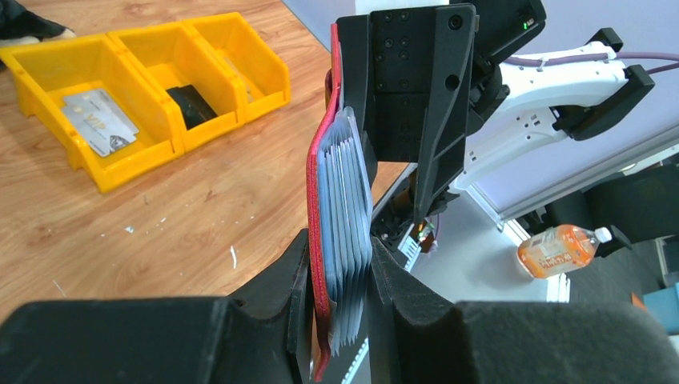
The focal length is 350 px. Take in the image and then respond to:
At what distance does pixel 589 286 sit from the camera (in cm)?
281.0

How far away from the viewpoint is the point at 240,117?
56.4cm

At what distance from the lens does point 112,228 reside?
0.43 m

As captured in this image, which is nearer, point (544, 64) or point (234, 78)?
point (544, 64)

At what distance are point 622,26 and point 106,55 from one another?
84.8cm

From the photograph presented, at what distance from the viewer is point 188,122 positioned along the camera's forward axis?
1.793 feet

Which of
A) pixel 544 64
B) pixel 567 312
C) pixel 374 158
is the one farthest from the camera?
pixel 544 64

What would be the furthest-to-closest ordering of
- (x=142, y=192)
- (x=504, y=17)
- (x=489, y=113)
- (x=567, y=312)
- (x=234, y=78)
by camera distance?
(x=234, y=78) → (x=142, y=192) → (x=489, y=113) → (x=504, y=17) → (x=567, y=312)

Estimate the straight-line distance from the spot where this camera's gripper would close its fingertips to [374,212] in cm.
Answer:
54.2

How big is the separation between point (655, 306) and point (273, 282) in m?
4.33

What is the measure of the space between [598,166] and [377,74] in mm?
755

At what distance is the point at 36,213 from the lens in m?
0.39

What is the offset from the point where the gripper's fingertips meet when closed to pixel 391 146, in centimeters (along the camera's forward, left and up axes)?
(9.7, -3.4, 5.3)

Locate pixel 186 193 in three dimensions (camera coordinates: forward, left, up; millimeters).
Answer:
(499, 230, 3)

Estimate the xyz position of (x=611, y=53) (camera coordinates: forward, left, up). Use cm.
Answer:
(39.8, -31.0, 16.6)

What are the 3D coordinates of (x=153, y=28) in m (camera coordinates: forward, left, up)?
(0.507, 0.285, 0.248)

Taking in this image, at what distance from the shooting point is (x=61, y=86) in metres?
0.46

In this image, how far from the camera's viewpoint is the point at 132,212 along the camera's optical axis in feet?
1.47

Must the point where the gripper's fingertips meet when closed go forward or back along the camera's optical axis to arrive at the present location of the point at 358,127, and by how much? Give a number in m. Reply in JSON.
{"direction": "forward", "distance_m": 0.057}

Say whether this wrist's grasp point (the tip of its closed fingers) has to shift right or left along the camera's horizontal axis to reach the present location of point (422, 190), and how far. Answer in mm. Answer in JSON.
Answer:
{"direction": "right", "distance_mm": 41}

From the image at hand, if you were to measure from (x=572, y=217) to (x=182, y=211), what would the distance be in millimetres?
2360

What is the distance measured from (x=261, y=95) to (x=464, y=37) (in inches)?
21.22

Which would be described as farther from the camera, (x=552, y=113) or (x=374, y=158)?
(x=552, y=113)

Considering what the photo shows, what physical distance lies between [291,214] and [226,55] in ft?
1.11

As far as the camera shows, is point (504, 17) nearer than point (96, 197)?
Yes

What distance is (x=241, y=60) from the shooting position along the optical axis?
0.66 metres

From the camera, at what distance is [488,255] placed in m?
0.83
